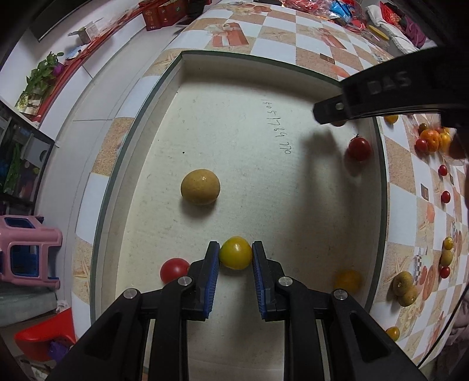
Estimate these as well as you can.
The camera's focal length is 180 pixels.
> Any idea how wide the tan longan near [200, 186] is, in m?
0.027 m
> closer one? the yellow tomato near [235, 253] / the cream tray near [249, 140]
The yellow tomato
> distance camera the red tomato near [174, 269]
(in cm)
11.0 cm
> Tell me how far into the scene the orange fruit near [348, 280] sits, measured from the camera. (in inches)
4.4 in
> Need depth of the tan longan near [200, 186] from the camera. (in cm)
11.5 cm
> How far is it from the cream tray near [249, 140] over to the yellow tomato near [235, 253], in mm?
92 mm
